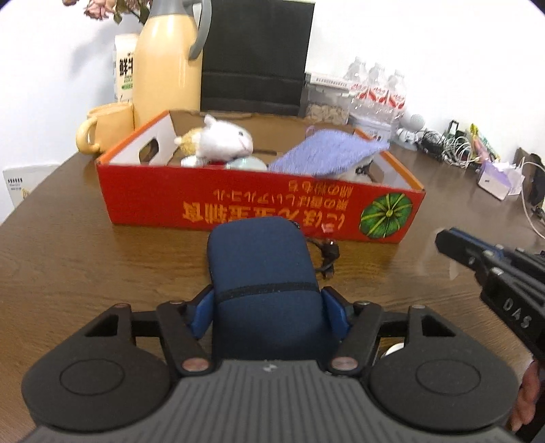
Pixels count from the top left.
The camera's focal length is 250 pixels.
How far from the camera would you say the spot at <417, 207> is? approximately 23.3 cm
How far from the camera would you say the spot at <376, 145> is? approximately 21.9 cm
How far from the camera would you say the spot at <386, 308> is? approximately 19.4 cm
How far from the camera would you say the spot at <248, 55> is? approximately 47.0 cm
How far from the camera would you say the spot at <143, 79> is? approximately 35.8 cm
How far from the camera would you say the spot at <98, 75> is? approximately 52.2 cm
